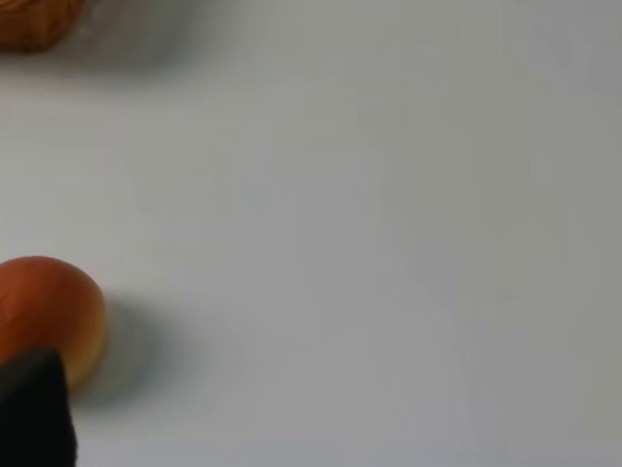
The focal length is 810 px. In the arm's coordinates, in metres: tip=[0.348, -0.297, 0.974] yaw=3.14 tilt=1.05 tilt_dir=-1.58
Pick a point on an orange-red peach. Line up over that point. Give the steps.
Orange-red peach: at (30, 318)
Spot straight below the gripper: below the image
Error right in the image ≈ -0.147 m
Error up in the image ≈ 0.122 m
Image right, in the arm's axes = (cos(yaw), sin(yaw)) = (cos(3.14), sin(3.14)) = (-1.000, 0.002)
Image up, in the arm's axes = (-sin(yaw), cos(yaw)) = (-0.002, -1.000)
Move = error right × image right + error up × image up = -0.147 × (-1.000, 0.002) + 0.122 × (-0.002, -1.000) = (0.147, -0.122) m
Target = tip + move = (0.348, -0.297) + (0.147, -0.122) = (0.495, -0.419) m
Length of the move = √(0.147² + (-0.122)²) = 0.191 m
Lined up before the move (within 0.02 m)? 0.191 ≥ 0.02, so no
